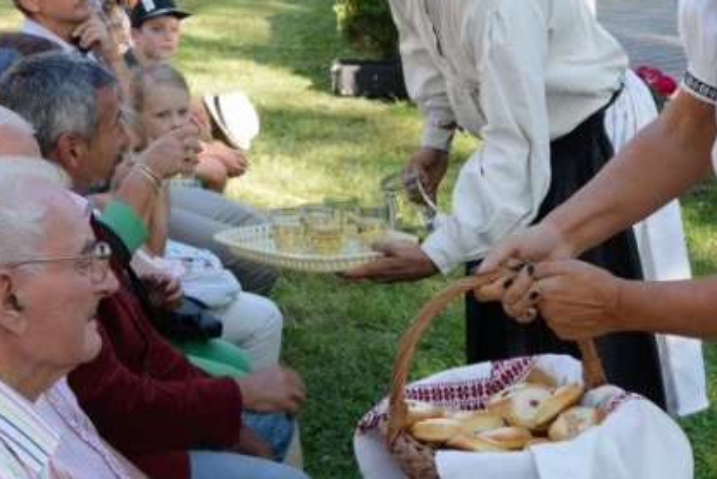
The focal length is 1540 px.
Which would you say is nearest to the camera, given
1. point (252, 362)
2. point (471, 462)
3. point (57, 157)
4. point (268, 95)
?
point (471, 462)

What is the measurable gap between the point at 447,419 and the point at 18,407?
98 cm

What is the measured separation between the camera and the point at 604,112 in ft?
13.9

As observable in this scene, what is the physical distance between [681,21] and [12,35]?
114 inches

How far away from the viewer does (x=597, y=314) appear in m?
2.60

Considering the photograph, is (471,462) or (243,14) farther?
(243,14)

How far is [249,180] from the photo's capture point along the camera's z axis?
880 cm

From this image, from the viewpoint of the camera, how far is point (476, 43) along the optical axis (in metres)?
3.97

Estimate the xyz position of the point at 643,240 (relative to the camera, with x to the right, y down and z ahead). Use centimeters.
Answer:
(81, 0, 435)

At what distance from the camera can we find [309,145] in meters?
9.60

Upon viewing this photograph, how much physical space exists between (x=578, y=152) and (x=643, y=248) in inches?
13.7

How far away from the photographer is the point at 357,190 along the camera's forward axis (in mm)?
8432

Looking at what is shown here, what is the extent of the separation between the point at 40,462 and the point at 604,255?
222cm

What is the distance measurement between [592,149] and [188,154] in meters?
1.11

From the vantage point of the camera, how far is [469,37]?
3979 millimetres

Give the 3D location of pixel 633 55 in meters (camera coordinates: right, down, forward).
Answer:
(2.24, -1.50, 12.47)

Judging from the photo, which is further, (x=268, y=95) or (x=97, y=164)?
(x=268, y=95)

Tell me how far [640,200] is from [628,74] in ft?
4.75

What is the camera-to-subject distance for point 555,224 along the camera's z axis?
118 inches

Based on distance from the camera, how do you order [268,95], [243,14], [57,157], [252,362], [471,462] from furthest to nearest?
[243,14]
[268,95]
[252,362]
[57,157]
[471,462]

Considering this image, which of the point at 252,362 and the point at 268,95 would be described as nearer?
the point at 252,362

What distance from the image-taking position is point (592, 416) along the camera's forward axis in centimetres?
296

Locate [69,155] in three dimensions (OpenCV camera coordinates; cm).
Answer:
(-72, -21, 388)
